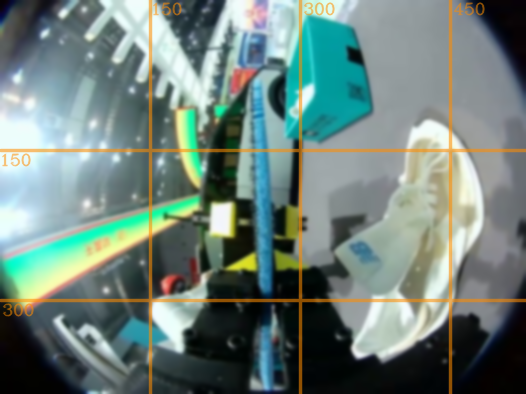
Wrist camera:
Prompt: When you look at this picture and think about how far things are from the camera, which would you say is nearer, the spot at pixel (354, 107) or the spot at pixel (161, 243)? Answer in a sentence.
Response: Weighing the spot at pixel (354, 107) against the spot at pixel (161, 243) for camera distance, the nearer is the spot at pixel (354, 107).

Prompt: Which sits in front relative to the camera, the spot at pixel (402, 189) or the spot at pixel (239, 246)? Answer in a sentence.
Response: For the spot at pixel (402, 189) versus the spot at pixel (239, 246), closer to the camera is the spot at pixel (402, 189).

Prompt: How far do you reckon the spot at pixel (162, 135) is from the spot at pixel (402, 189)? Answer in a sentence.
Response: The spot at pixel (162, 135) and the spot at pixel (402, 189) sit about 7227 millimetres from each other.

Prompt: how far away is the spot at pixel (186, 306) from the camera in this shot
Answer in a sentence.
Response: As far as I can tell, the spot at pixel (186, 306) is 392 millimetres from the camera.

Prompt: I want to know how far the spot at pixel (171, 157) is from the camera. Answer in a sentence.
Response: The spot at pixel (171, 157) sits 5964 millimetres from the camera.

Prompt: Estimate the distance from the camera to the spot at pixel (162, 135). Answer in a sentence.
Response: The z-distance from the camera to the spot at pixel (162, 135) is 5648 millimetres.

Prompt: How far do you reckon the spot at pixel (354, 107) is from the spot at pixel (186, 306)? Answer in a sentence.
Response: The vector from the spot at pixel (354, 107) to the spot at pixel (186, 306) has a length of 684 millimetres.

